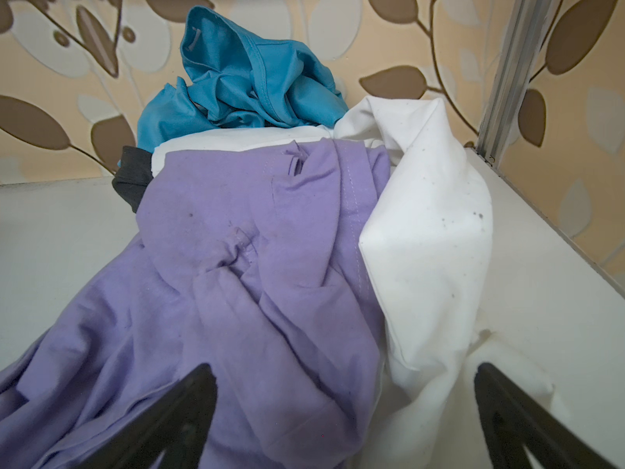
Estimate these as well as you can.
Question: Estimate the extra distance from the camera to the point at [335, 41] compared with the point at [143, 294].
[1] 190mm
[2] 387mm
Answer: 1

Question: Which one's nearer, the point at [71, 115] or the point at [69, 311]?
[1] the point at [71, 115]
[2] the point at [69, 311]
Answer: 2

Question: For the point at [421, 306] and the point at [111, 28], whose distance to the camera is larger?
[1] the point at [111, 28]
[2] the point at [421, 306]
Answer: 1

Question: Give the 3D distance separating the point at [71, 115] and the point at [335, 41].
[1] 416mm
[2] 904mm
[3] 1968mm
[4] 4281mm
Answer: 1

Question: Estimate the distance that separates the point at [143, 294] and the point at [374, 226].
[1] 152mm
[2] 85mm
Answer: 1

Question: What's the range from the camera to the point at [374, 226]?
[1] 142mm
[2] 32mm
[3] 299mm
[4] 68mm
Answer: 1

